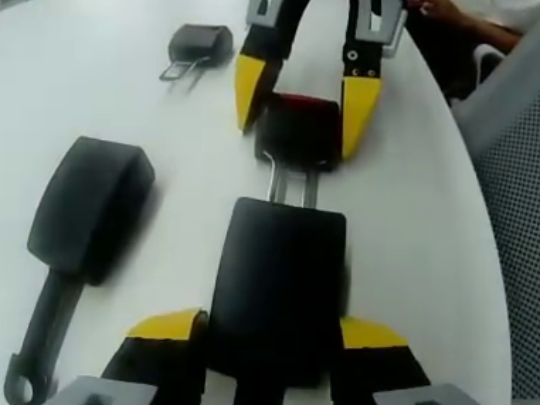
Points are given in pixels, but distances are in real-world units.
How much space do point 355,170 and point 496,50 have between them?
31.93 inches

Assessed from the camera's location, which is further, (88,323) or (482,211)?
(482,211)

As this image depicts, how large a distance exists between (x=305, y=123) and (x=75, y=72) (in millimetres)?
250

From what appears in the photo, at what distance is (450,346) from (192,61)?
10.91 inches

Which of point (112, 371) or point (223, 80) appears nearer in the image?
point (112, 371)

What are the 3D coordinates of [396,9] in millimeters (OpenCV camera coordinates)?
(77, -113, 139)

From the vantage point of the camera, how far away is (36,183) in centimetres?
16.3

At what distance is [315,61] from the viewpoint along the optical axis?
0.256 meters

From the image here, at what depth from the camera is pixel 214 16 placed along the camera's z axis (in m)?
0.317

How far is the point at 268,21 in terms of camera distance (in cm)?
16.7

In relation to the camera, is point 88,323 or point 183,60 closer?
point 88,323

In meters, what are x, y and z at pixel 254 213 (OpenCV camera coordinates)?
(-0.006, 0.004, 0.122)

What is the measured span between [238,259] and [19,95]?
1.022ft

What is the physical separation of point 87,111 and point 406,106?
267 millimetres

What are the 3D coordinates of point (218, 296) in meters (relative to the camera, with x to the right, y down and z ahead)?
(-0.019, 0.036, 0.108)

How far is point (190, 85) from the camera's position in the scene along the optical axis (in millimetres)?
226

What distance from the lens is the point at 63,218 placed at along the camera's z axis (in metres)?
0.122

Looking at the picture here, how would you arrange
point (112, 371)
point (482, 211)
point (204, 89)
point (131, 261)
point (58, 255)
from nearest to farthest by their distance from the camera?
1. point (112, 371)
2. point (58, 255)
3. point (131, 261)
4. point (482, 211)
5. point (204, 89)

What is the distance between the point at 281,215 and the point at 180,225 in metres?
0.062

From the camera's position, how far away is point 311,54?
0.863ft

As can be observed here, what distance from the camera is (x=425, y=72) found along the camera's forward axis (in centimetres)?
26.3

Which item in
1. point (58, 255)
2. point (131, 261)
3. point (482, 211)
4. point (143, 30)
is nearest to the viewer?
point (58, 255)

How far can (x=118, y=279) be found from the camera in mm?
134
